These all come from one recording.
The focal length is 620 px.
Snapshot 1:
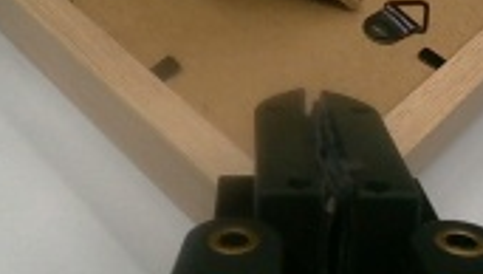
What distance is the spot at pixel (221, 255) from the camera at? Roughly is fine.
0.07 metres.
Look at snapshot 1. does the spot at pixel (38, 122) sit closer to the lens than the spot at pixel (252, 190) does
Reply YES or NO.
NO.
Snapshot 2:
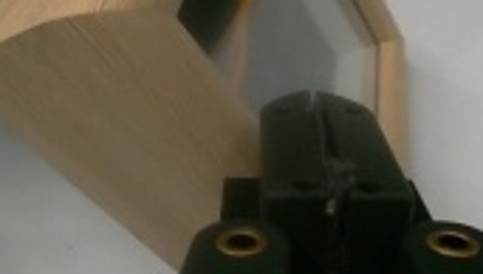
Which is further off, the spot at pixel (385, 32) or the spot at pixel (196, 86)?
The spot at pixel (385, 32).
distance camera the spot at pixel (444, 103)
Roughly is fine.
0.22 metres.
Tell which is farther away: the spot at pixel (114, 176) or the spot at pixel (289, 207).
The spot at pixel (114, 176).
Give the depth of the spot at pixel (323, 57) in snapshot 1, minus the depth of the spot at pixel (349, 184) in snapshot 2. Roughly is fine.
0.06 metres.
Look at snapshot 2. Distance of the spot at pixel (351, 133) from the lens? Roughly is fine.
0.09 metres.
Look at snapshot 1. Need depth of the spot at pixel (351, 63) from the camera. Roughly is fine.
0.14 metres.
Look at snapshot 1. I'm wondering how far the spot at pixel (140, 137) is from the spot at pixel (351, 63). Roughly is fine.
0.05 metres.
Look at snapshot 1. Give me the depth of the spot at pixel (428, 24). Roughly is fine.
0.15 metres.
